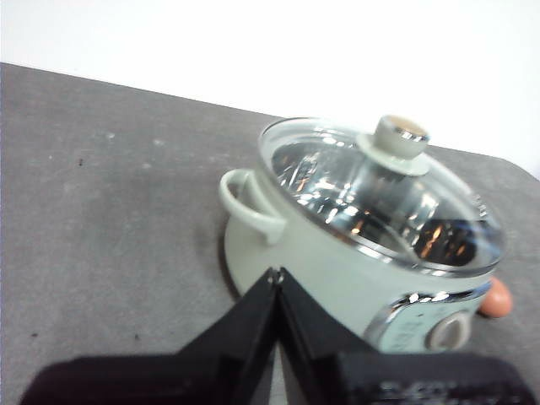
In the plane perpendicular to the gripper's axis, the tool must move to align with the egg at column 496, row 298 by 25.9cm right and 19.4cm down.
The lateral shift required before the jaws line up with the pot at column 337, row 270 is 4.3cm right.
Moving straight along its axis, the tool tip reaches the level of the egg at column 496, row 298 after 28.2cm.
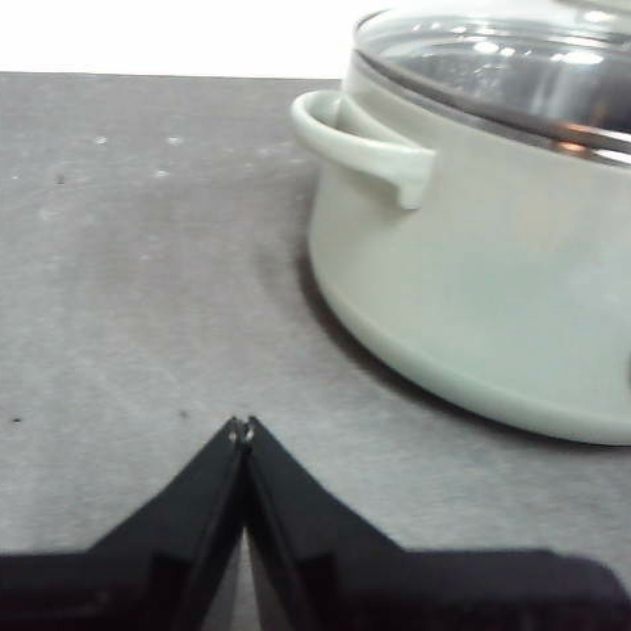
In the plane perpendicular to the gripper's axis, the tool must move to align with the pot at column 496, row 276 by 9.4cm right and 0.6cm up.
Moving straight along its axis, the tool tip reaches the level of the pot at column 496, row 276 after 11.0cm.
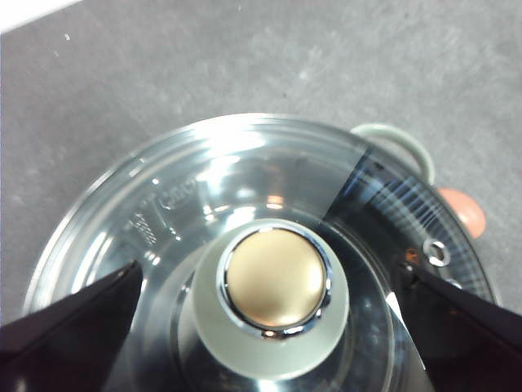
In the plane perpendicular to the gripper's axis, the tool must move to align with the pot at column 400, row 143 by 9.3cm right and 1.4cm up.
Moving straight along its axis, the tool tip reaches the level of the egg at column 466, row 211 after 20.6cm.
